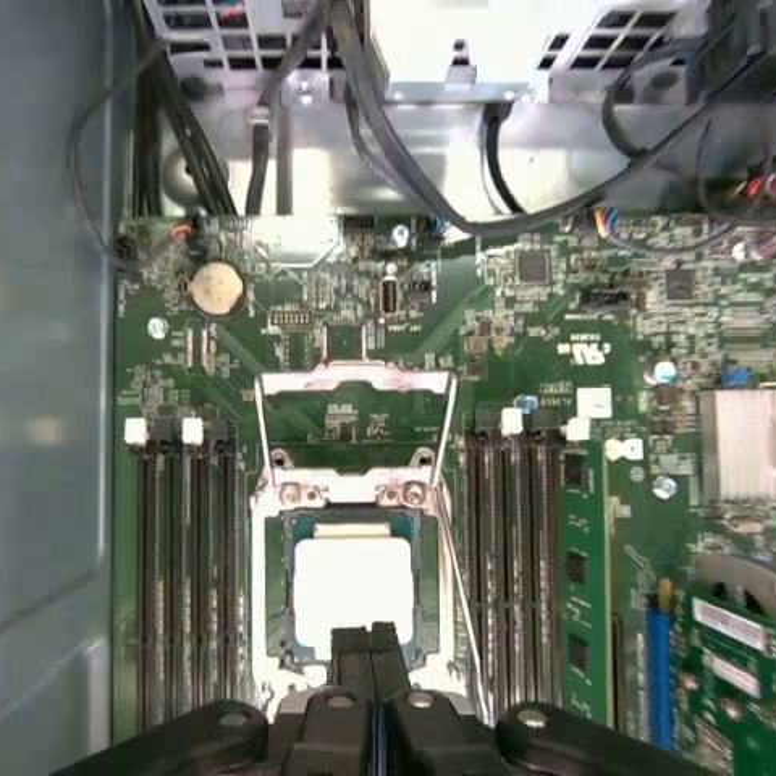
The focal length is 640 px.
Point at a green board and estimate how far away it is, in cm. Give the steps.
Position in the image: (553, 319)
Opposite edges: (481, 243), (481, 708)
Span in the image = 708 − 243 = 465 px
True span ≈ 17.7 cm
Distance = focal length × true span ÷ span in the image = 640 × 17.7 ÷ 465 = 24.4 cm
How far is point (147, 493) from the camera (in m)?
0.239
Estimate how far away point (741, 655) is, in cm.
19.1
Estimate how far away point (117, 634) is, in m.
0.239
